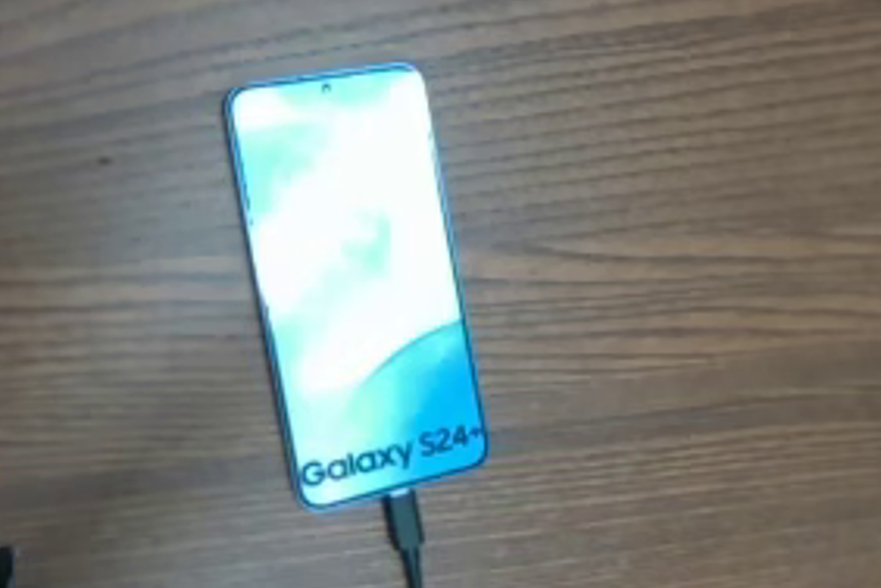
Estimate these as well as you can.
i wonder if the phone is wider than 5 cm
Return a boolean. true
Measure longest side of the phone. It comes to about 15.6 cm.
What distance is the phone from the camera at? 38.0 cm from the camera.
